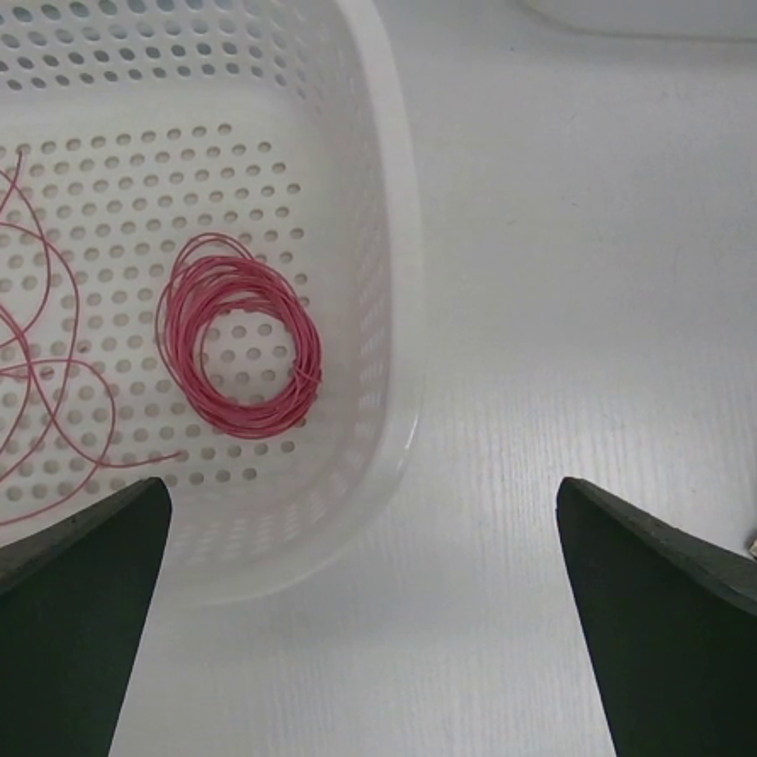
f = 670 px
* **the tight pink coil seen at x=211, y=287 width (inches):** 2.5
